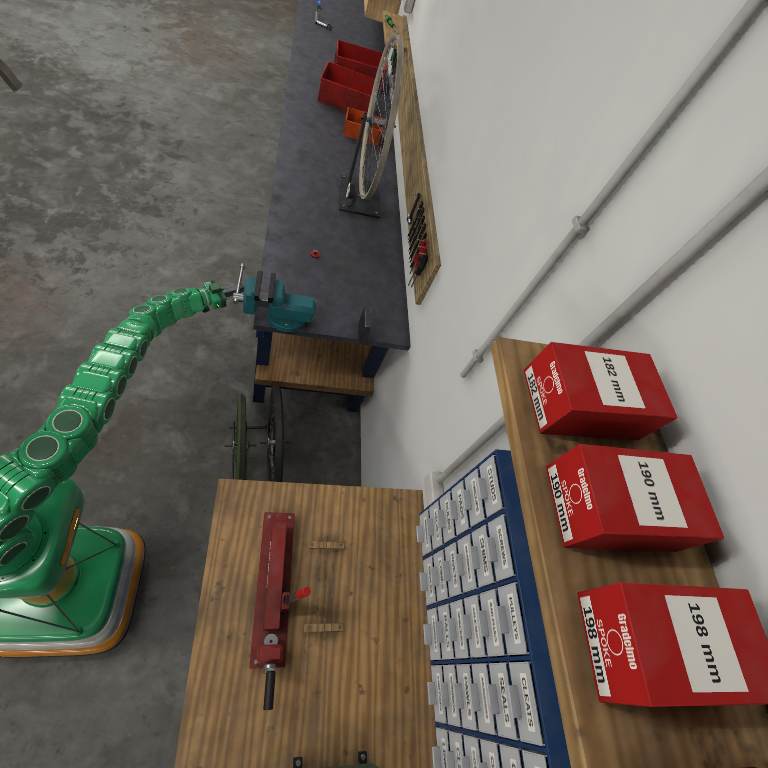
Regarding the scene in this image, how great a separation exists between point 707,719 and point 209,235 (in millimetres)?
3260

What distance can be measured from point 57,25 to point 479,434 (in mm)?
4891

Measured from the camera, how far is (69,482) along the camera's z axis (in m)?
1.322

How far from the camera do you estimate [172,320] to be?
63.12 inches

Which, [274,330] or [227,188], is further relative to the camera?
[227,188]

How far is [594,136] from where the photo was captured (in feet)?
2.951

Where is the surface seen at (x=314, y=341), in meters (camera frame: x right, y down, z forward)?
(-0.357, -0.218, 2.392)

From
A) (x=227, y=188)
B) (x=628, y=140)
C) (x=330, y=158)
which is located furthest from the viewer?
(x=227, y=188)

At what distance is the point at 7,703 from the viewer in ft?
5.499

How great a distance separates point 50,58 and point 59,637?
13.493 ft

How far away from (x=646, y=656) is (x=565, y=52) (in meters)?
1.165

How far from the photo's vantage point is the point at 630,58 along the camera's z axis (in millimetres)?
826

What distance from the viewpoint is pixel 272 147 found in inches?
146.28

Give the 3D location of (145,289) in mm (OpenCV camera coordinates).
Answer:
(-1392, -552, 2720)

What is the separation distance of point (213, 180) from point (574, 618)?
361.0 cm

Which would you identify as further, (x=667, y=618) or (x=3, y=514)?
(x=3, y=514)

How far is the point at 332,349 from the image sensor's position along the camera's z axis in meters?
2.397

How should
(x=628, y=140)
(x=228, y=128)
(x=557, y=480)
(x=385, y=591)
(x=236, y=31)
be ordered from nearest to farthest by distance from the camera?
(x=557, y=480) → (x=628, y=140) → (x=385, y=591) → (x=228, y=128) → (x=236, y=31)

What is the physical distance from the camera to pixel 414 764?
1.187 m

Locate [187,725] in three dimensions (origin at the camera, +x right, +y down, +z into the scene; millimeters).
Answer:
(-466, 810, 1105)

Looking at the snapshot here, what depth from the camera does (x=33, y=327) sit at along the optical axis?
241.8cm

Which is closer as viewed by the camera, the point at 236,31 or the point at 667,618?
the point at 667,618

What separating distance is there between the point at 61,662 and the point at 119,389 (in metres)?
1.254
